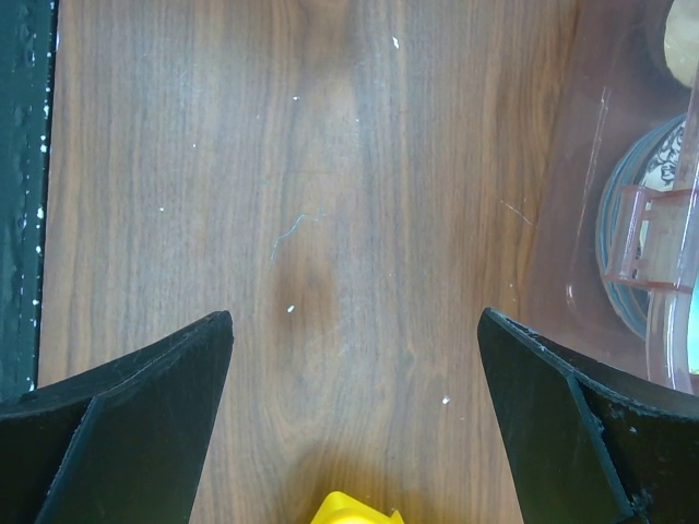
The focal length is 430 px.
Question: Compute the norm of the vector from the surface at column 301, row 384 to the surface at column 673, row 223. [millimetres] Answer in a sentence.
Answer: It comes to 242 millimeters.

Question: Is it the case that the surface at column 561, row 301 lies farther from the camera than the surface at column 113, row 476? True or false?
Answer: True.

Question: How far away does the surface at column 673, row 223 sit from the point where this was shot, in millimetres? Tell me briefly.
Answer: Roughly 188 millimeters.

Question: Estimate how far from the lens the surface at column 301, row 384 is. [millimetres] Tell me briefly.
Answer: Close to 311 millimeters.

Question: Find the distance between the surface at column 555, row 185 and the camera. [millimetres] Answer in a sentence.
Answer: I'd estimate 349 millimeters.

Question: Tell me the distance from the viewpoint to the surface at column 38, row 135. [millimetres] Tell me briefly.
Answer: Close to 273 millimeters.

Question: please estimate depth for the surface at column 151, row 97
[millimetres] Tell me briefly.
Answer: Close to 287 millimeters.

